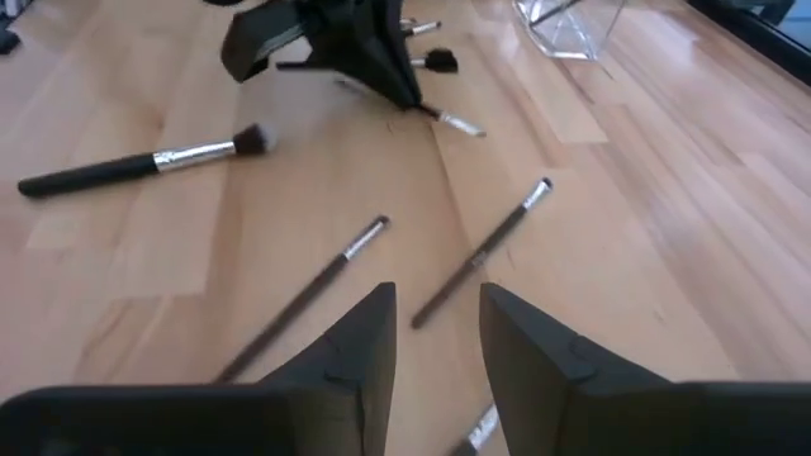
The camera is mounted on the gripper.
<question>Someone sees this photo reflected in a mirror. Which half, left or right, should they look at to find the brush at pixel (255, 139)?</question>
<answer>right</answer>
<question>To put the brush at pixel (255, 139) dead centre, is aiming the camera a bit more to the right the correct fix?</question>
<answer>no</answer>
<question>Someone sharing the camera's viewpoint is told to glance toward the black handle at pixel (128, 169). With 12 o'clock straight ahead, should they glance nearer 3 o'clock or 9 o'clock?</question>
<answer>9 o'clock</answer>
